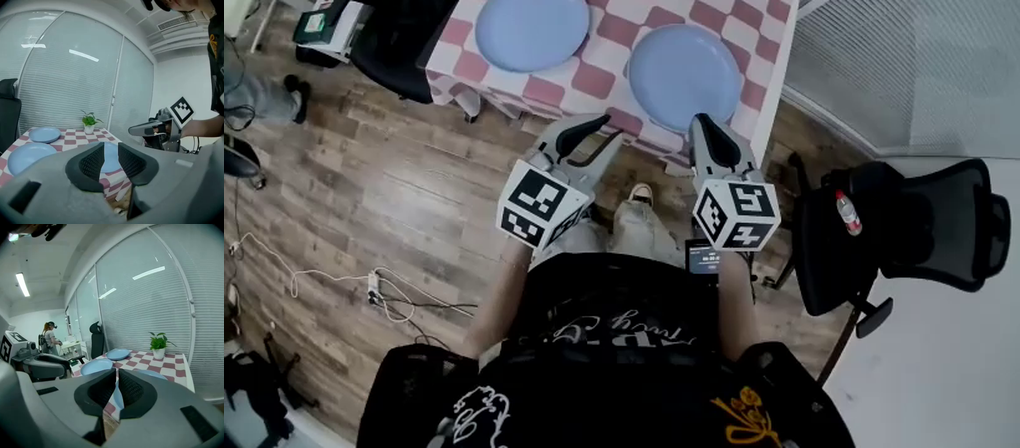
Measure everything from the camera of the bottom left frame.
Prompt: What depth would a depth sensor at the camera report for pixel <66, 352>?
Response: 2435 mm

Prompt: How far into the scene is pixel <145, 318>, counting from the camera?
Response: 610 mm

Prompt: Which is nearer to the camera, would you say: pixel <140, 307> or pixel <174, 361>?
Response: Pixel <174, 361>

Prompt: Which of pixel <87, 378> or pixel <107, 296> is the shorter distance from the camera?
Response: Pixel <87, 378>

Prompt: Pixel <96, 355> is how far from the camera?
Response: 1017 mm

Prompt: Find the real distance, not the image one, between pixel <66, 352> and pixel <145, 318>.
Response: 2999 mm

